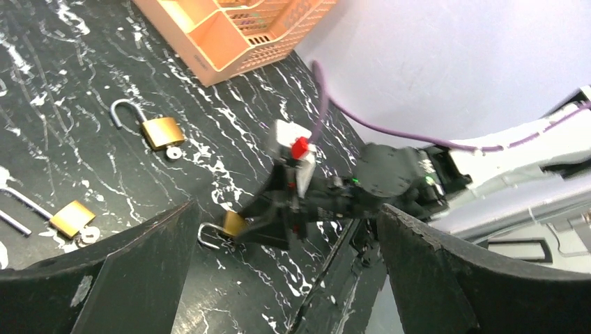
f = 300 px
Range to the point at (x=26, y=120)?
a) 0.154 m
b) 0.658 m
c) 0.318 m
c) 0.318 m
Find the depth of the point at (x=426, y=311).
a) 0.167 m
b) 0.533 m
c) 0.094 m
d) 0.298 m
c) 0.094 m
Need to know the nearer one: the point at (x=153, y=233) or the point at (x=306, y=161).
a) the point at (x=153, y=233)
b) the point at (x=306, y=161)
a) the point at (x=153, y=233)
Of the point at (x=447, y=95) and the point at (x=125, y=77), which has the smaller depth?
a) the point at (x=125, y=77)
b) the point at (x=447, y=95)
a) the point at (x=125, y=77)
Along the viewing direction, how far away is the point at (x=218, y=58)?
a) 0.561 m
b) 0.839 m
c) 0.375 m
a) 0.561 m
